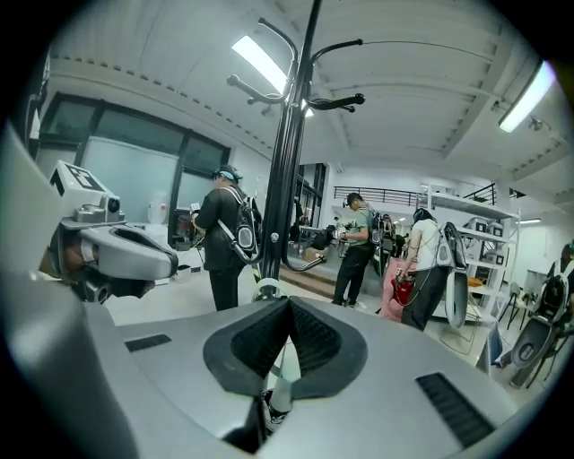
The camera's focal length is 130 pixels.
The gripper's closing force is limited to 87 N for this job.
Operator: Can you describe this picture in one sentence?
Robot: A fisheye view over a grey gripper with dark ridged jaws shows a black coat stand and several people wearing backpack-like gear in a bright white room with shelves.
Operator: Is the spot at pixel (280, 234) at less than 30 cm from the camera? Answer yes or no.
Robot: Yes
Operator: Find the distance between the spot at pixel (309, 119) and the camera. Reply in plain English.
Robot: Its depth is about 185 cm.
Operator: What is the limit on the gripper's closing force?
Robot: The closing force is limited to 87 N.
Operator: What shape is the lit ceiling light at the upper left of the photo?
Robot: A long, straight strip
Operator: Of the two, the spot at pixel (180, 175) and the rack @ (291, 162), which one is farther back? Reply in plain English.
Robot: The spot at pixel (180, 175) is the farther one.
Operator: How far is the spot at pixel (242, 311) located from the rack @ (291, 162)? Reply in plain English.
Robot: They're about 23 cm apart.
